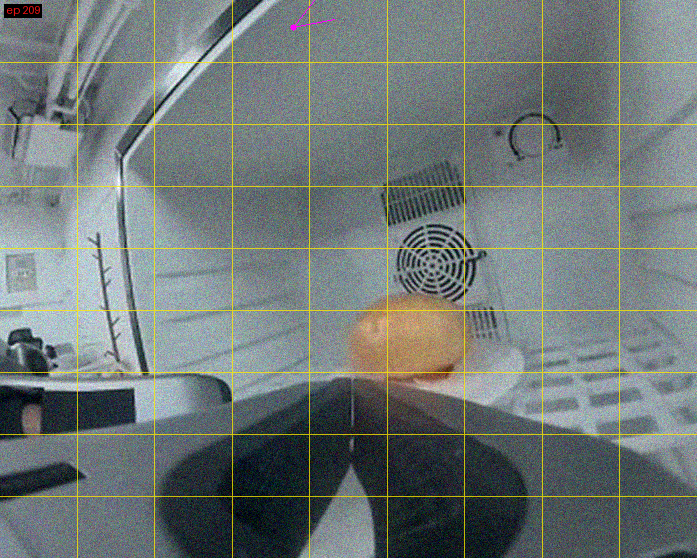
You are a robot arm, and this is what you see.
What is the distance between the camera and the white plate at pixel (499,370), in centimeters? Its depth is about 19.7 centimeters.
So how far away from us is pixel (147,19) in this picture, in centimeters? About 141.5 centimeters.
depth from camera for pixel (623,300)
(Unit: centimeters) 20.5 centimeters, roughly.
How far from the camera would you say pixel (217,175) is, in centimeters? 28.6 centimeters.
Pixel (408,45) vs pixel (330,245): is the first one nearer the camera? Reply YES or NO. YES
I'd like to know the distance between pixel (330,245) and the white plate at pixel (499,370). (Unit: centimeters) roughly 23.4 centimeters
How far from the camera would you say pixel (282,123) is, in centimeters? Somewhere near 22.2 centimeters.
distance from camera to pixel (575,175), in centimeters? Approximately 21.4 centimeters.
